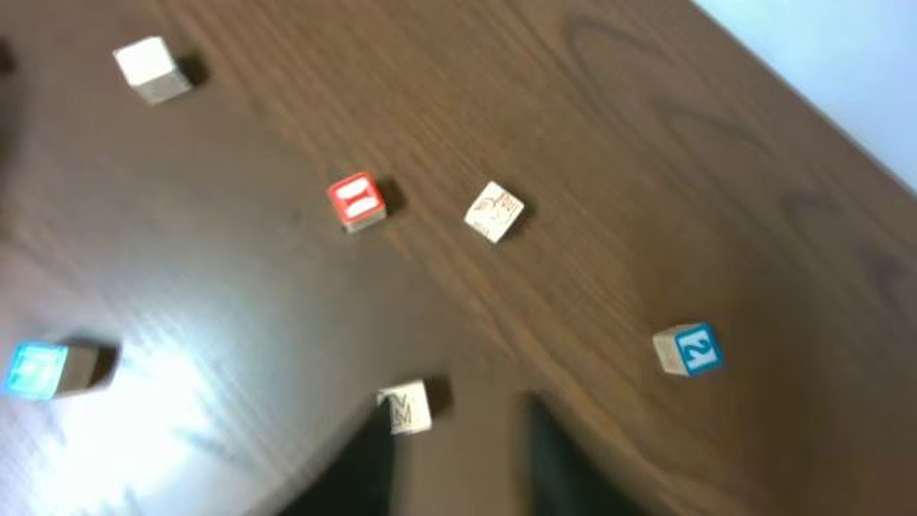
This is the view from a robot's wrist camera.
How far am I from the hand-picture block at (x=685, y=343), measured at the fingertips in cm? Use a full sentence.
Distance from the claw tips to the hand-picture block at (x=685, y=343) is estimated at 28.6 centimetres.
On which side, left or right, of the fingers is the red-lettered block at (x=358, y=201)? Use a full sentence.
The lateral correction needed for the red-lettered block at (x=358, y=201) is to the left.
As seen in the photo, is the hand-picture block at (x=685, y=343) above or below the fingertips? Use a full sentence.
The hand-picture block at (x=685, y=343) appears above the fingertips in the photo.
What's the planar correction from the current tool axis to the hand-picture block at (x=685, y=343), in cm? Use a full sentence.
To center the hand-picture block at (x=685, y=343) on the tool axis, the gripper moves 16.3 centimetres to the right and 12.1 centimetres down.
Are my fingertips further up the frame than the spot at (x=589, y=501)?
Yes.
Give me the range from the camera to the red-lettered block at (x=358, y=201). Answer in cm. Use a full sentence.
The red-lettered block at (x=358, y=201) appears at a camera distance of 32.5 centimetres.
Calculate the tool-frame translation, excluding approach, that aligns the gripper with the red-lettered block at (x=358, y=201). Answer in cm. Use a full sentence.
To line the gripper up with the red-lettered block at (x=358, y=201) in its own frame, it should move 6.8 centimetres to the left and 2.9 centimetres down.
